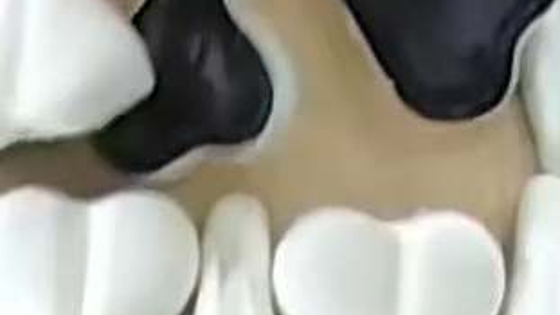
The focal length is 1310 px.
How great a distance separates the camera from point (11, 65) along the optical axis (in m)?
0.937

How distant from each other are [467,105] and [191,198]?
0.229 meters

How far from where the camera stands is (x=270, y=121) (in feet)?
3.148

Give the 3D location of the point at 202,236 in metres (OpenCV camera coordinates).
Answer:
(-0.058, 0.059, 0.977)

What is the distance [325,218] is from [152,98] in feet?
0.503

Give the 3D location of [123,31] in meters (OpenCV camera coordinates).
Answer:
(-0.112, -0.090, 0.929)

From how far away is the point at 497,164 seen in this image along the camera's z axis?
1040mm

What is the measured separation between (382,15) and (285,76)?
12.1 cm

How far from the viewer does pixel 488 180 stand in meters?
1.038

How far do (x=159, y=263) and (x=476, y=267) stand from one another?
22.9 cm

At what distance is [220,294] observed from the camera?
36.90 inches

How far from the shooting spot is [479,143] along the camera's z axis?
1.034m

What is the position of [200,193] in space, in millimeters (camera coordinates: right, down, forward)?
(-60, 27, 987)

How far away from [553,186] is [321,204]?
0.582ft

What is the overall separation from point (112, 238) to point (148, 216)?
3.1cm

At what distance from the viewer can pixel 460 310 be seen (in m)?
0.942

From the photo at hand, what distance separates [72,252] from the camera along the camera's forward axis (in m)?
0.922

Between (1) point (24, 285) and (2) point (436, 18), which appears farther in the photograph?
(2) point (436, 18)

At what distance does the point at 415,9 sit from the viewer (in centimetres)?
102.5
